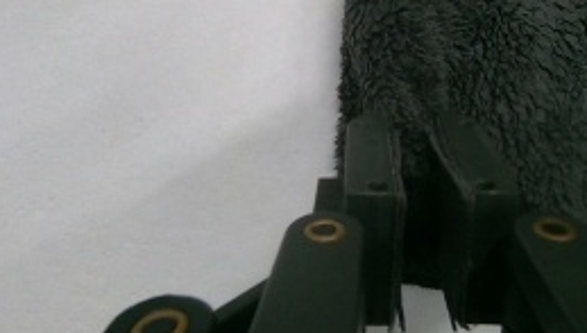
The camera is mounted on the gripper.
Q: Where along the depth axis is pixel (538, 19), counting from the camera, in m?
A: Around 0.119 m.
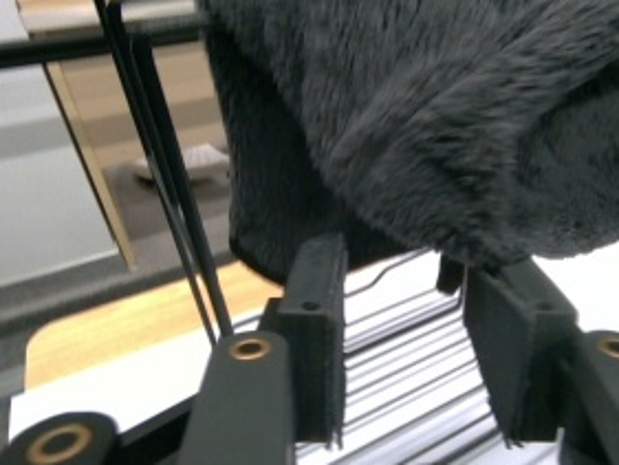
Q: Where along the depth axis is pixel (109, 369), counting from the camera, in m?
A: Around 0.377 m.
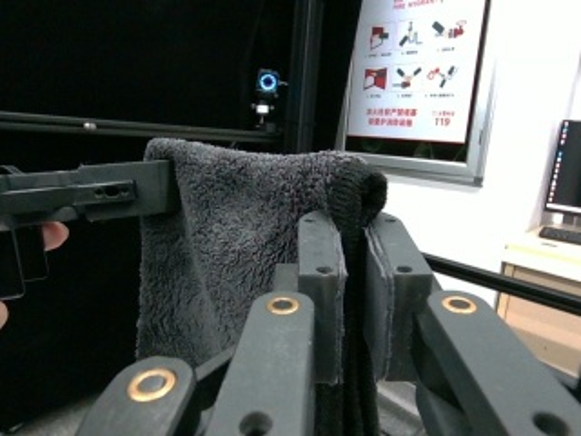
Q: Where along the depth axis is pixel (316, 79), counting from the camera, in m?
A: Around 1.410 m.
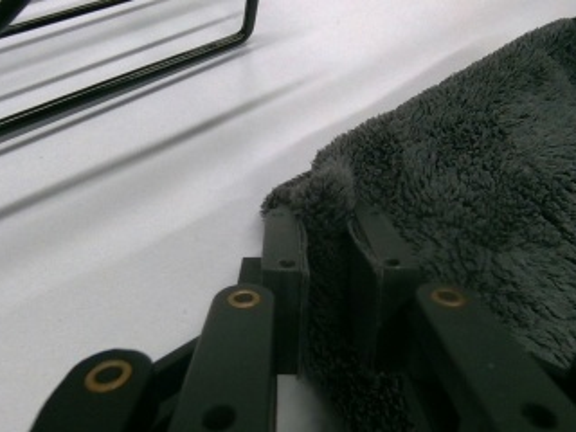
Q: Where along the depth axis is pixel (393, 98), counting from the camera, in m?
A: Around 0.150 m.
